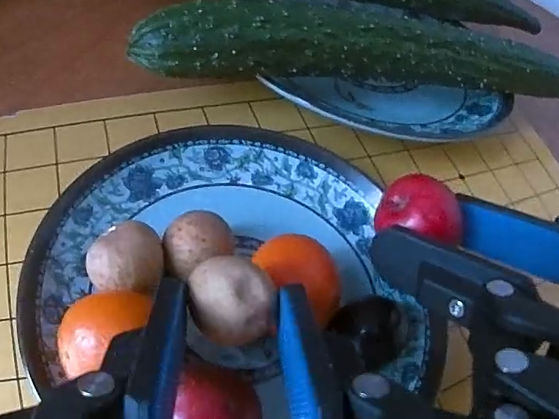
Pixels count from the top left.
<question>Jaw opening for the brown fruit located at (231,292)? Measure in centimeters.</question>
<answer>2.1 cm</answer>
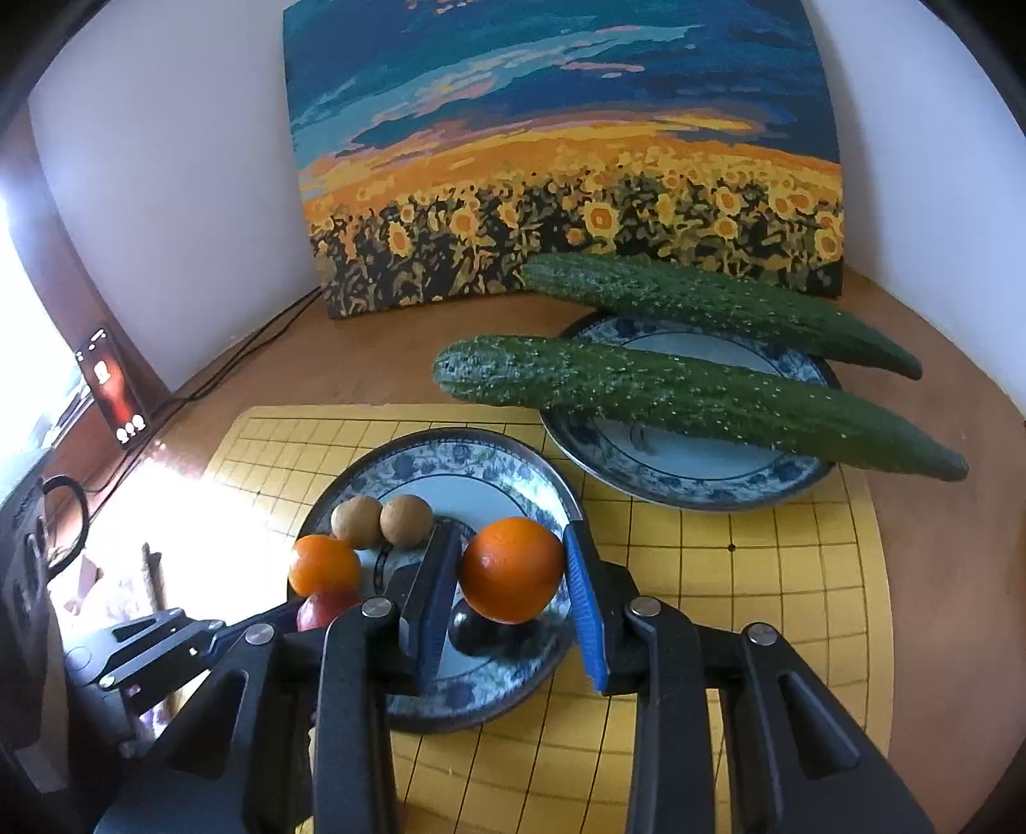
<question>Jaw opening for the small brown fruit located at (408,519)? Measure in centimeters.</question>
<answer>2.4 cm</answer>
